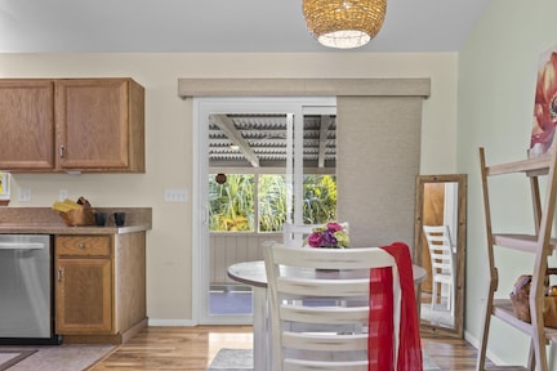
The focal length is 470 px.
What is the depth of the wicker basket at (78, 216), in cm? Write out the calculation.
Edge pixels: (58, 214), (94, 213)
Actual span ~ 28.4 cm
Span in pixels = sqrt((94 - 58)**2 + (214 - 213)**2) = 36 px
Distance = focal length * actual span / span in pixels = 470 * 28.4 / 36 = 370.8 cm
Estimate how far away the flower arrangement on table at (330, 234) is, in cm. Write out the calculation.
Edge pixels: (306, 238), (349, 238)
Actual span ~ 19.7 cm
Span in pixels = 349 - 306 = 43 px
Distance = focal length * actual span / span in pixels = 470 * 19.7 / 43 = 215.3 cm
